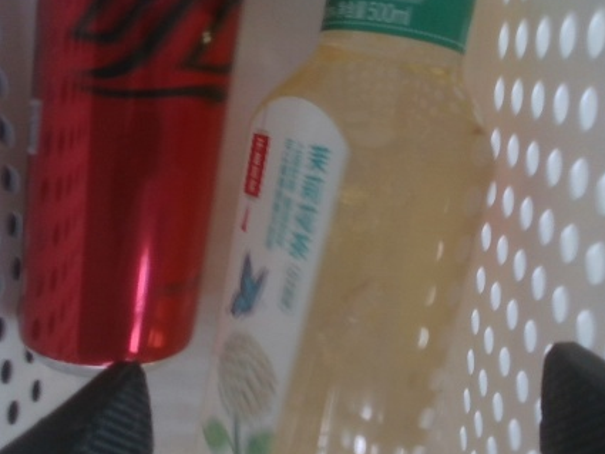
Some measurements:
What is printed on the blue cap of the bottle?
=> The band at the top of the bottle is green, not blue, and it has white printing that includes 500ml.
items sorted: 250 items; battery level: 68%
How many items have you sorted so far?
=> I have sorted 250 items so far.
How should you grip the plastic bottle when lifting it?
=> Grip it gently but firmly around its body so it doesn't get crushed or slip.
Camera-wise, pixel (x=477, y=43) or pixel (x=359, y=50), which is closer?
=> Pixel (x=359, y=50)
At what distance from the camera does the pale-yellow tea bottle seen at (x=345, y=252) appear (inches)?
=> 6.6 in
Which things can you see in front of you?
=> A red can, a bottle of pale-yellow drink, and a white perforated container.
